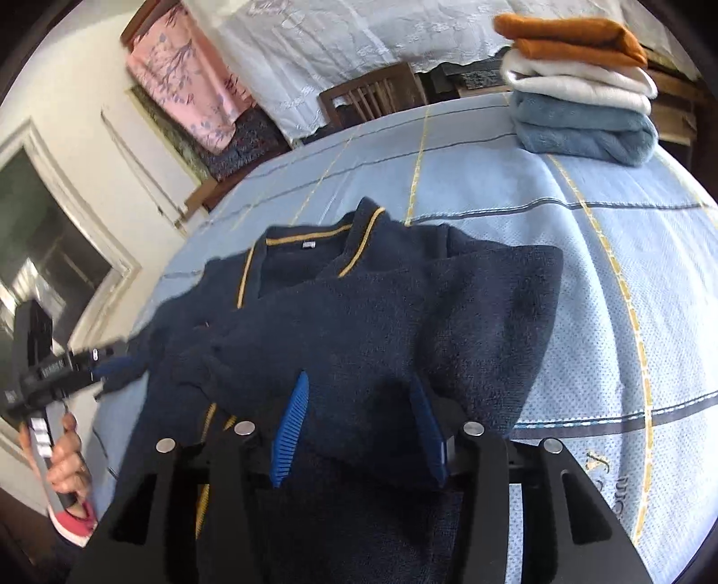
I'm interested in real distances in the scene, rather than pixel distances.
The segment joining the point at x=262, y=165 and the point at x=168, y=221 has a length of 89.0 centimeters.
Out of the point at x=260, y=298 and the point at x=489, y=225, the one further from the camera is the point at x=260, y=298.
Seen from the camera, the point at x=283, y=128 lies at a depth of 90.7 centimeters.
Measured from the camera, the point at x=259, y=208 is 43.4 centimeters away.
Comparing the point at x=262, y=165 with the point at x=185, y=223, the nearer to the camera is the point at x=262, y=165.
